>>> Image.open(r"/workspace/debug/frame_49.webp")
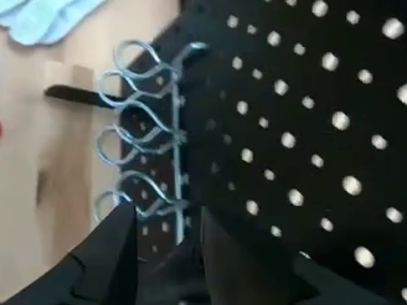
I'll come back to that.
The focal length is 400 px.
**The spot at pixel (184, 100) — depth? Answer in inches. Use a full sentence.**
In this image, the depth of the spot at pixel (184, 100) is roughly 9.6 inches.

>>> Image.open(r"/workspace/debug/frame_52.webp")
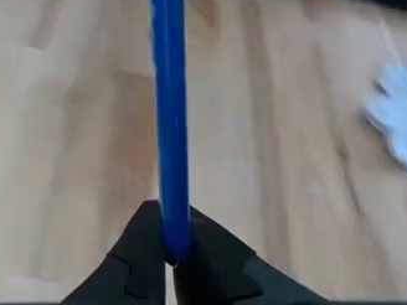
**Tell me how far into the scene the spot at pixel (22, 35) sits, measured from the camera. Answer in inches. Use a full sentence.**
Seen from the camera, the spot at pixel (22, 35) lies at a depth of 11.0 inches.

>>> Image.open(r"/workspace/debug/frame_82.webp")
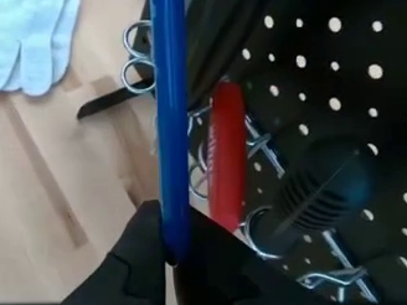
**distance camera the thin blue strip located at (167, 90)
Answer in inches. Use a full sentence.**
Along the camera's viewing axis, the thin blue strip located at (167, 90) is 2.9 inches out.

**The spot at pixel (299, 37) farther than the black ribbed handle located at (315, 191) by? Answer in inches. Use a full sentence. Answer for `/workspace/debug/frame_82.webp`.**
Measured from the camera, the spot at pixel (299, 37) sits behind the black ribbed handle located at (315, 191) by 2.3 inches.

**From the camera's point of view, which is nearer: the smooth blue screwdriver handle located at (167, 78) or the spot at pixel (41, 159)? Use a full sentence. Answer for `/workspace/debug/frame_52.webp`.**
Of the spot at pixel (41, 159) and the smooth blue screwdriver handle located at (167, 78), the one nearer the lens is the smooth blue screwdriver handle located at (167, 78).

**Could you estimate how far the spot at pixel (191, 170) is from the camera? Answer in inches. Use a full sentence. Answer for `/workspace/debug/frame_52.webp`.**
Measured from the camera, the spot at pixel (191, 170) is 10.3 inches away.

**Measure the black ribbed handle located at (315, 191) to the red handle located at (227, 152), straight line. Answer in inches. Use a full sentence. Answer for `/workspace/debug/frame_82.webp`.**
The distance separating the black ribbed handle located at (315, 191) and the red handle located at (227, 152) is roughly 2.3 inches.

